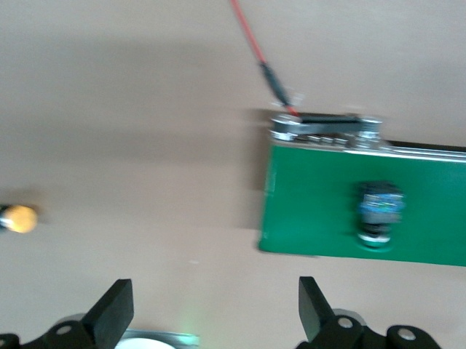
Please say whether the yellow-capped button lies to the right of the robot's hand.
1) No 2) Yes
1
Can you tell how far the yellow-capped button is from the camera?
1) 61.5 cm 2) 41.0 cm 3) 27.4 cm 4) 18.3 cm
2
